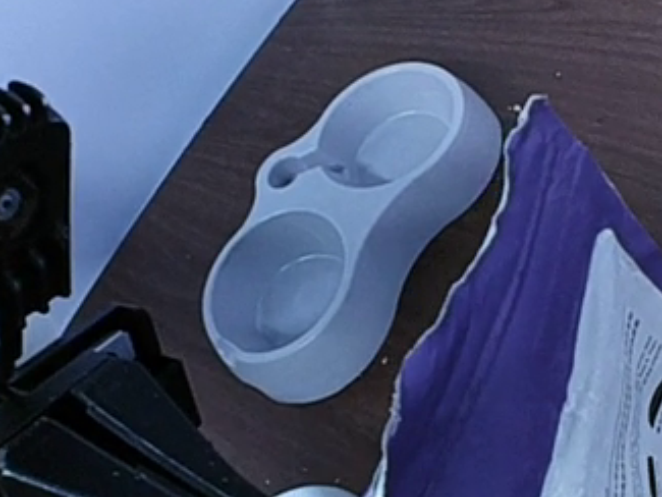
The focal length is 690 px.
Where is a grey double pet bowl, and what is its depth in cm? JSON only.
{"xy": [335, 235], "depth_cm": 53.4}
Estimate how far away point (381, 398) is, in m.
0.48
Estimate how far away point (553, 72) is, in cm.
57.3
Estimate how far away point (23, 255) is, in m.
0.14
